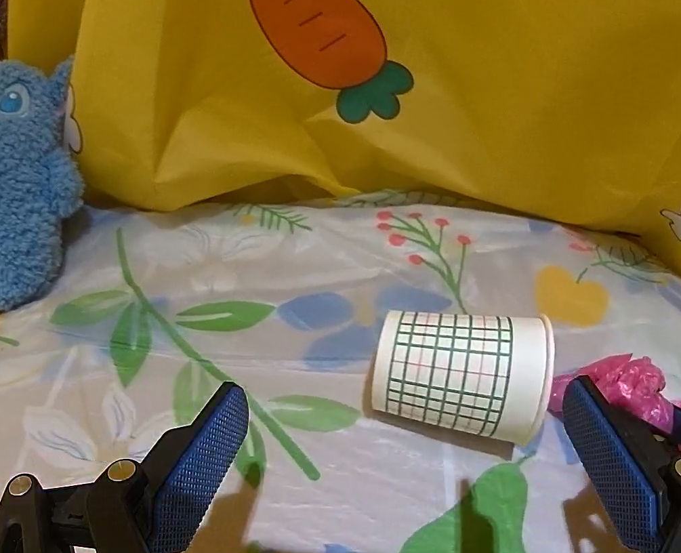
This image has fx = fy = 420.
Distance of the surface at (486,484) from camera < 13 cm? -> No.
